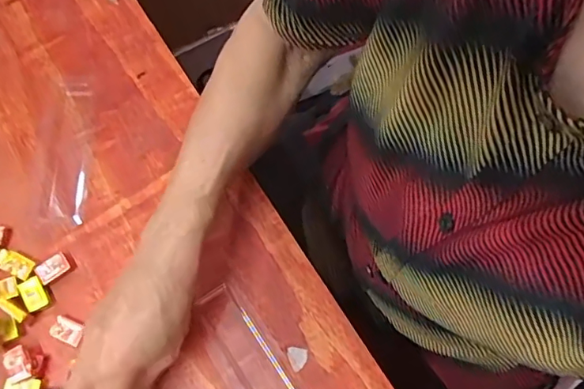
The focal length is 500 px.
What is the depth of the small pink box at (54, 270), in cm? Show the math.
Endpoints: (38, 278), (67, 258)
Physical span ≈ 2.8 cm
Span in pixels = √((67 − 38)² + (278 − 258)²) = 35 px
Distance from the camera = focal length × physical span ÷ span in pixels = 500 × 2.8 ÷ 35 = 40.0 cm
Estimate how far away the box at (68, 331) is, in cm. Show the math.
Endpoints: (53, 324), (81, 338)
Physical span ≈ 2.5 cm
Span in pixels = √((81 − 53)² + (338 − 324)²) = 31 px
Distance from the camera = focal length × physical span ÷ span in pixels = 500 × 2.5 ÷ 31 = 40.3 cm
